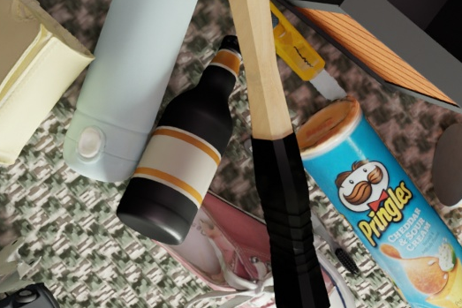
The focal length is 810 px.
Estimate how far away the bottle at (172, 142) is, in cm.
66.2
